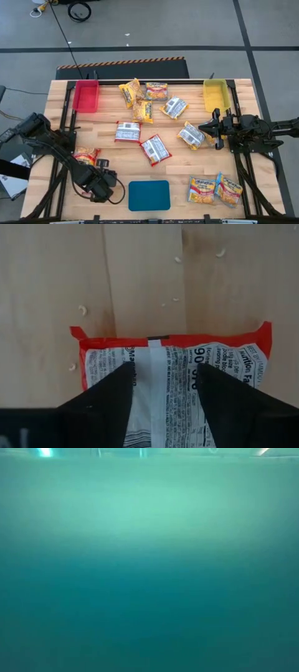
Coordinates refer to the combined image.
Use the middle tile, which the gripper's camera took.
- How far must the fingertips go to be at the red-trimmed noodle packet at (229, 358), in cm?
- Distance is 3.4cm.
